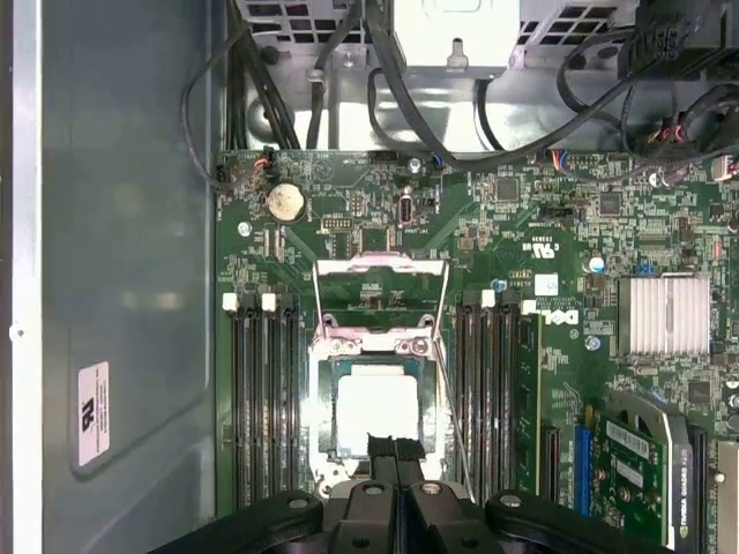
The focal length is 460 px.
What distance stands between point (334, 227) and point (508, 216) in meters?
0.098

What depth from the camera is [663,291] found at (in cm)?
24.9

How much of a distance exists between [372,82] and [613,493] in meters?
0.257

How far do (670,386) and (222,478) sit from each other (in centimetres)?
26.1

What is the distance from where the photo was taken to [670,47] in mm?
175

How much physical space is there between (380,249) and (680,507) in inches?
7.16

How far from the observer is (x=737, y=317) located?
258mm

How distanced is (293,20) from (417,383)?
0.675 feet

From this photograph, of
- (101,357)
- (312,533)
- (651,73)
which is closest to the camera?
(312,533)

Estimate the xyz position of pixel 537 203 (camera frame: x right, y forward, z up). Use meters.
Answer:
(0.096, 0.258, 0.045)

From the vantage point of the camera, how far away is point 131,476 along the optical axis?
0.172 metres

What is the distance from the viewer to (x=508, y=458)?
25.8 cm

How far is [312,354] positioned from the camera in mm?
256

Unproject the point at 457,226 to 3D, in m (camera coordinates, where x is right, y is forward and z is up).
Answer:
(0.051, 0.258, 0.032)

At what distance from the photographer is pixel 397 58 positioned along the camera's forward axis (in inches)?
7.13

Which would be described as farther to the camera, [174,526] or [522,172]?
[522,172]

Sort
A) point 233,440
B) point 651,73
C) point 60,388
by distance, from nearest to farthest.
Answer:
point 60,388 → point 651,73 → point 233,440

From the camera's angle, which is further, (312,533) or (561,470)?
(561,470)

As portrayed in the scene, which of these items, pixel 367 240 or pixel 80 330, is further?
pixel 367 240

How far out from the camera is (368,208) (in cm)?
25.8

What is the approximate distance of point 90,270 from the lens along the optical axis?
0.145m

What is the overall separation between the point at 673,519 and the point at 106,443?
22.4 centimetres

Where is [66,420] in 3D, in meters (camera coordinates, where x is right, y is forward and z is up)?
(-0.089, 0.134, -0.041)
